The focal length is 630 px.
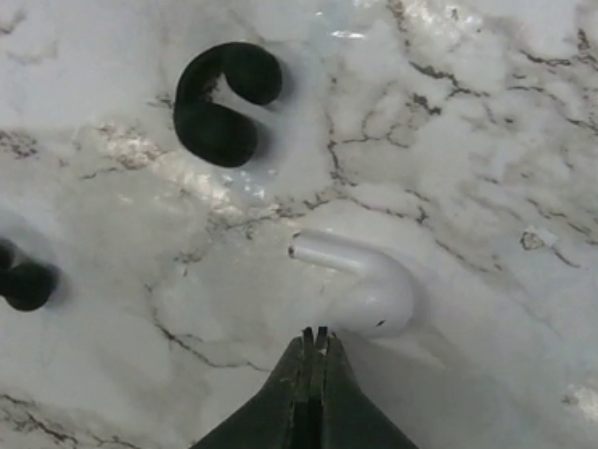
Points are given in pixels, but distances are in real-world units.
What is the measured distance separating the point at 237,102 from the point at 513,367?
8.7cm

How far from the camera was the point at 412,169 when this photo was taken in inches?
5.46

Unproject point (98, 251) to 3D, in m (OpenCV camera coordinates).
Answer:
(-0.051, 0.007, 0.165)

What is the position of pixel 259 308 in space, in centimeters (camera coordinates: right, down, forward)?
(-1.0, 2.1, 15.5)

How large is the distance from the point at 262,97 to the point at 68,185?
6.0cm

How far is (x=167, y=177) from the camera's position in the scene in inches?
6.13

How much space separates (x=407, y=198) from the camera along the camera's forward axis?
0.140 meters

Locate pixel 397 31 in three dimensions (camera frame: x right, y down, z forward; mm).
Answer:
(21, -40, 135)

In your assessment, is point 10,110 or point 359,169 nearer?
point 359,169

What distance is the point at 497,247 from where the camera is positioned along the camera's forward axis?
0.446 ft

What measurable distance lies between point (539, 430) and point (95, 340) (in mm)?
115

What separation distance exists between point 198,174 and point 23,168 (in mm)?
48

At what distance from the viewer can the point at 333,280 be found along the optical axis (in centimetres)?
14.8

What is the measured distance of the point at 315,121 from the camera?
14.3 cm

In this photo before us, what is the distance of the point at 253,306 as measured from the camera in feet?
0.510

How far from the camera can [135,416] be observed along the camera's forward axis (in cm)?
17.1

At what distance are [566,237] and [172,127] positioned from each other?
93mm

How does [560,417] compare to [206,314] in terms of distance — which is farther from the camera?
[206,314]

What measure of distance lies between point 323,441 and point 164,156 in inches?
3.58

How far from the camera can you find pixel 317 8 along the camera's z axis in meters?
0.139

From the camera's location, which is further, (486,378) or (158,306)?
(158,306)
